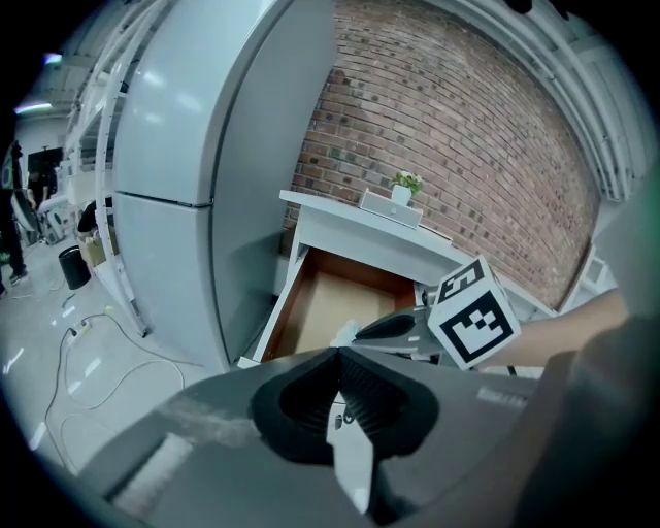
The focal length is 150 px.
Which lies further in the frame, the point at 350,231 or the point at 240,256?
the point at 240,256

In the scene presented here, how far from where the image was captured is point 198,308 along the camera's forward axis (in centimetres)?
32.5

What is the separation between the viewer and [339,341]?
8.29 inches

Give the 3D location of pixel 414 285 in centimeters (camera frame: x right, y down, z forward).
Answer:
(19.5, 4.2, 35.3)

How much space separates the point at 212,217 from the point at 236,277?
0.237m

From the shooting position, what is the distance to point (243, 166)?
0.310 m

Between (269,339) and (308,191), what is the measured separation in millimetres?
706

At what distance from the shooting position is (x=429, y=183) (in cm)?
64.8

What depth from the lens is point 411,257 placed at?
0.923 feet

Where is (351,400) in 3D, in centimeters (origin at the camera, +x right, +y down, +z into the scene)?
(1.1, 8.7, 8.3)

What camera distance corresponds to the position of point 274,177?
1.604 feet

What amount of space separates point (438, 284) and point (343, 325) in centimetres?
23.6

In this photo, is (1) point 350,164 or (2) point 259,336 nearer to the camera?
(1) point 350,164

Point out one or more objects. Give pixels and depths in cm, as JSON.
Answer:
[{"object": "small potted plant", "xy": [404, 186], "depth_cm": 52.7}, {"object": "drawer", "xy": [330, 299], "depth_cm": 40.0}, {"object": "wad", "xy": [344, 334], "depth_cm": 21.8}]

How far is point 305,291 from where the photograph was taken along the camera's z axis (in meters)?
0.395

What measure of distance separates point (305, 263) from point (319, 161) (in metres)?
0.583

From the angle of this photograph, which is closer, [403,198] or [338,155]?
[403,198]

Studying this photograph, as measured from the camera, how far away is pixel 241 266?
1.549ft
